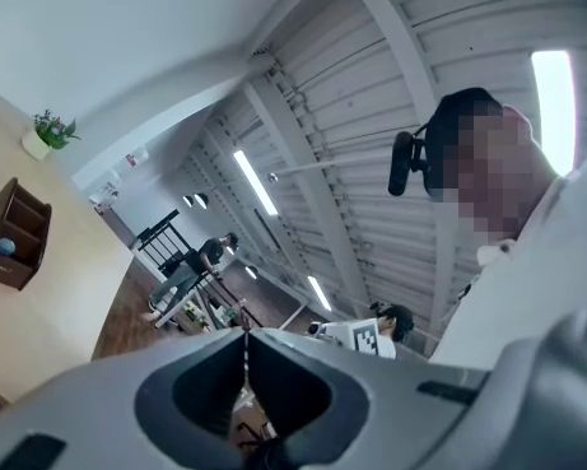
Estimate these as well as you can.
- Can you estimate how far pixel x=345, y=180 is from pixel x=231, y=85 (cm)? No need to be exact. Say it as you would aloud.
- one hundred sixty-nine centimetres
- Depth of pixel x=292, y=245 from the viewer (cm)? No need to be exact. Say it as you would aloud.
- four hundred thirty-three centimetres
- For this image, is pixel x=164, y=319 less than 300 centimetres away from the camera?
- yep
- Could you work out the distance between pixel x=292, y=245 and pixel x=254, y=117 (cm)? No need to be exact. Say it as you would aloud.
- two hundred seventy-one centimetres
